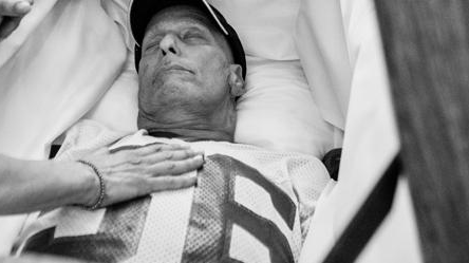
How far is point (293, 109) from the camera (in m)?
1.903
